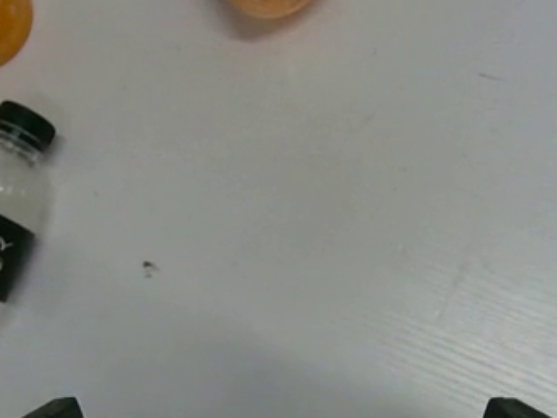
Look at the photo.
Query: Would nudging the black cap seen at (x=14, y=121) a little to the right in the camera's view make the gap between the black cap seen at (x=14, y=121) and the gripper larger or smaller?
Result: Smaller
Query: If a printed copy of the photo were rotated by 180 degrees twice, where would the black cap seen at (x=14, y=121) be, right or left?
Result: Left
